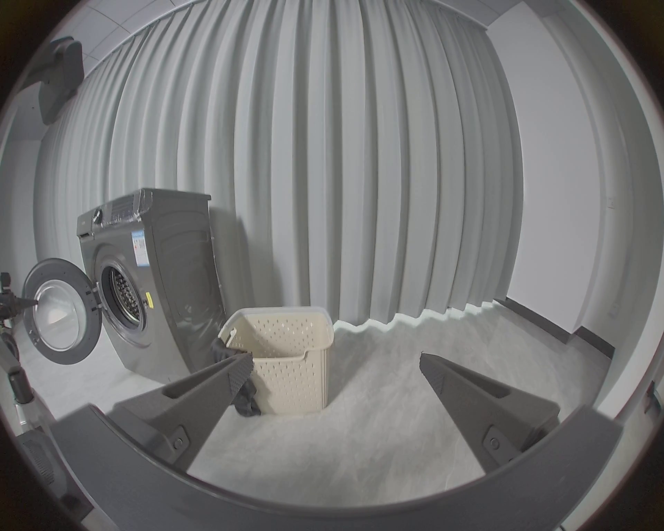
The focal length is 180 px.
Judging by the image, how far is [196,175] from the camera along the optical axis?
82.7cm

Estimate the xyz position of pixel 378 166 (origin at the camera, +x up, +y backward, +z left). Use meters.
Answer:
(0.567, -0.932, -0.264)

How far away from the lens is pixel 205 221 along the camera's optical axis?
2.375 feet

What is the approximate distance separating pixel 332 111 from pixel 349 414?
4.691ft

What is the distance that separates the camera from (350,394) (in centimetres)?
67.4

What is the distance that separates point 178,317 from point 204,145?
0.977 m

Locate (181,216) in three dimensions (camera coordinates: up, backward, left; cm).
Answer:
(19.0, -55.1, 58.5)

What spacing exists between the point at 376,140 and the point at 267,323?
1.104 metres

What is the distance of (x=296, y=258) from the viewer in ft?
3.254

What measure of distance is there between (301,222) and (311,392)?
2.633ft

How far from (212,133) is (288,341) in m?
1.160

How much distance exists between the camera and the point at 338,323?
1182 millimetres

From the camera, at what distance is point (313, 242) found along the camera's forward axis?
3.301 feet

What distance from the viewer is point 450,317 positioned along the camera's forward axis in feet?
3.997

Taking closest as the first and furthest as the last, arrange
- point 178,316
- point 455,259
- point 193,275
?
1. point 178,316
2. point 193,275
3. point 455,259

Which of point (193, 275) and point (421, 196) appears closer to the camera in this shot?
point (193, 275)

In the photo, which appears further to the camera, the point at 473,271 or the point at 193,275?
the point at 473,271

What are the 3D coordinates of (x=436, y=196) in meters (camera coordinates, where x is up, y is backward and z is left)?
(0.411, -0.947, -0.624)

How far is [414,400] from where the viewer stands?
2.013 ft

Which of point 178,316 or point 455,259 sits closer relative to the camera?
point 178,316

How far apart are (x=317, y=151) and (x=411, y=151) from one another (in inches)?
21.52

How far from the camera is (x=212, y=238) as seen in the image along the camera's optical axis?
2.594 ft

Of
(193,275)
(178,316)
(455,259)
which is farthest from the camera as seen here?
(455,259)
